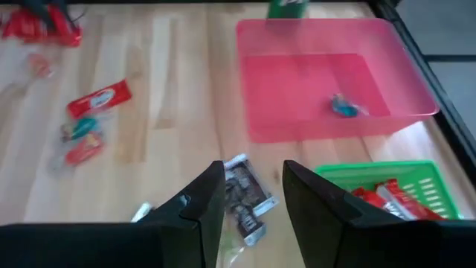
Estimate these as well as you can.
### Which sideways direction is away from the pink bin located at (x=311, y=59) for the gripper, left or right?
left

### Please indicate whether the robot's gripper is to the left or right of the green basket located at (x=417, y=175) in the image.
left

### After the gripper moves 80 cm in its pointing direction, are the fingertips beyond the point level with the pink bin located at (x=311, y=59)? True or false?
true

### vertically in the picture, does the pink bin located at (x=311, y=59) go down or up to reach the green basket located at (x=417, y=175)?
down

